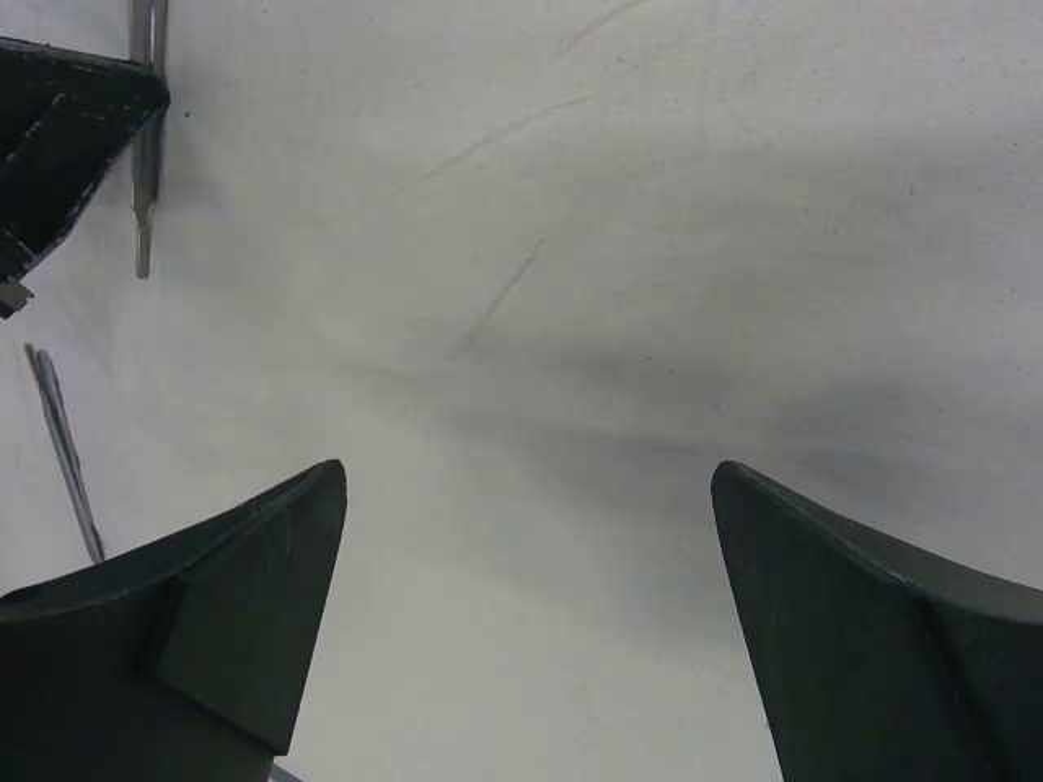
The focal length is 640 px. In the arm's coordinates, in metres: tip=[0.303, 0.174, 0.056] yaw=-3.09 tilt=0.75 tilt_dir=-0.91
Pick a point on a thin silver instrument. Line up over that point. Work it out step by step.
Thin silver instrument: pixel (147, 31)
Spot straight below the gripper: (600, 426)
Gap right in the image ≈ -0.163 m
Gap up in the image ≈ 0.120 m
Image right, in the arm's axes = (cos(yaw), sin(yaw)) = (cos(-3.09), sin(-3.09)) = (-0.999, -0.052)
Image up, in the arm's axes = (-sin(yaw), cos(yaw)) = (0.052, -0.999)
Move = gap right * image right + gap up * image up = -0.163 * (-0.999, -0.052) + 0.120 * (0.052, -0.999) = (0.169, -0.111) m
New position = tip + move = (0.303, 0.174) + (0.169, -0.111) = (0.472, 0.063) m
Length of the move = sqrt(0.169^2 + (-0.111)^2) = 0.202 m
Already lined up (within 0.02 m)? 0.202 >= 0.02, so no
